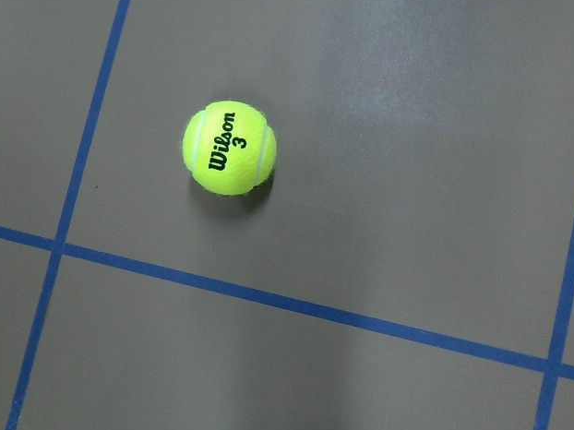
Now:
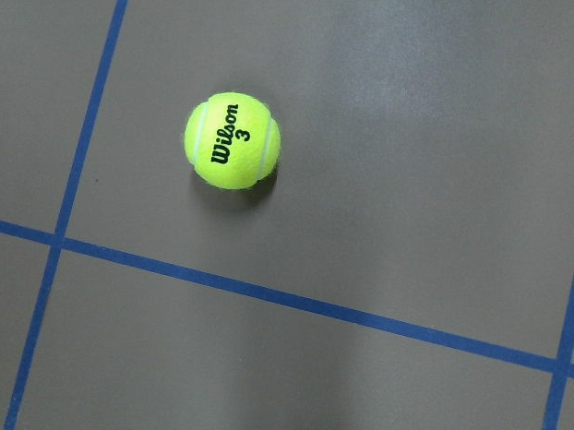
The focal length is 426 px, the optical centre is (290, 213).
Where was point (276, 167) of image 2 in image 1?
[272, 173]
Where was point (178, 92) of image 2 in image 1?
[176, 100]
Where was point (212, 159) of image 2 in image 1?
[210, 165]
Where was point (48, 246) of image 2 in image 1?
[49, 252]
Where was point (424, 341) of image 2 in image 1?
[418, 343]
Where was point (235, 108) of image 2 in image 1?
[232, 116]
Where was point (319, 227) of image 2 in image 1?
[315, 231]
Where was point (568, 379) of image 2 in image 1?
[560, 379]
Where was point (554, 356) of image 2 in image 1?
[545, 356]
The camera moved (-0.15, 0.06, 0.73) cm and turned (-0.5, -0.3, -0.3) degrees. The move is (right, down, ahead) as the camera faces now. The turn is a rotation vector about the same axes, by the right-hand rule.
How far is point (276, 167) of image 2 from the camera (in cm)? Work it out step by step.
Same point in image 1: (272, 173)
Lens distortion: small
Without the rotation = (272, 173) rotated by (0.5, 0.3, 0.3) degrees = (274, 169)
Shift in x = 274 - 276 = -2 px, too small to triangulate
Estimated depth ~ 34.2 cm
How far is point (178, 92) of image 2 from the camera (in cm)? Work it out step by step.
Same point in image 1: (176, 100)
Lens distortion: small
Without the rotation = (176, 100) rotated by (0.5, 0.3, 0.3) degrees = (179, 96)
Shift in y = 96 - 92 = 4 px, too small to triangulate
Estimated depth ~ 35.6 cm
